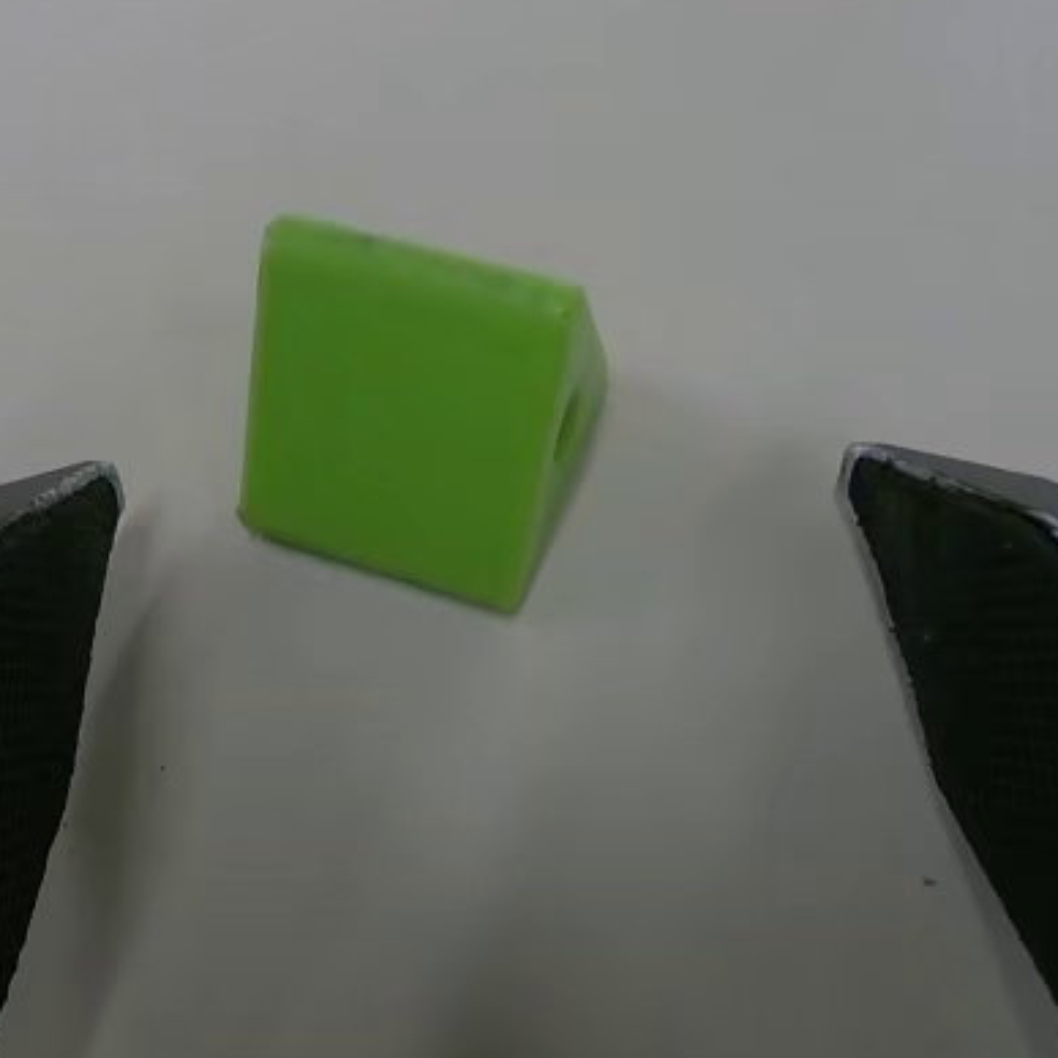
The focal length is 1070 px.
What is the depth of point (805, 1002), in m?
0.076
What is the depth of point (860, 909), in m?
0.080
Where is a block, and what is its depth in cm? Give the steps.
Location: (429, 383)
Endpoints: (373, 567), (449, 254)
Size in pixels = √((449 - 373)² + (567 - 254)²) = 322 px
True size ≈ 3.0 cm
Depth = focal length × true size / size in pixels = 1070 × 3.0 / 322 = 10.0 cm
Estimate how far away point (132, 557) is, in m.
0.110
